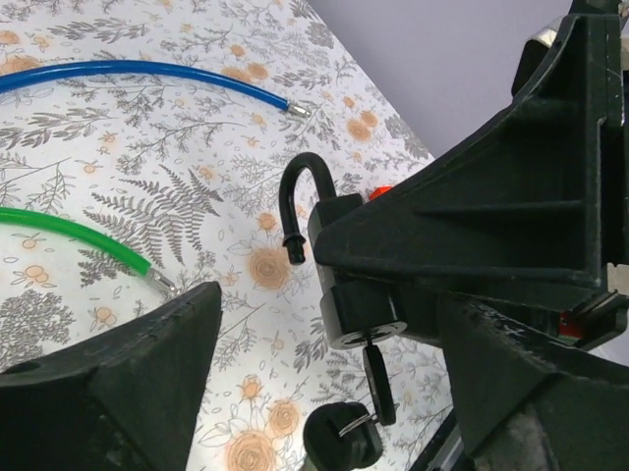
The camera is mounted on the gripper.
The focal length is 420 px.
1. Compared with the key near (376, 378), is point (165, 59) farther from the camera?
Yes
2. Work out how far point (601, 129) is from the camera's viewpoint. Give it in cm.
12 centimeters
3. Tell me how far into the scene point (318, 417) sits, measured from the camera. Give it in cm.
16 centimeters
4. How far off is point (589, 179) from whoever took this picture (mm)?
111 millimeters
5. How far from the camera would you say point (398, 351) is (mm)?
451 millimeters
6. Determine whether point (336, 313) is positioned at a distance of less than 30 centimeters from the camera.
Yes
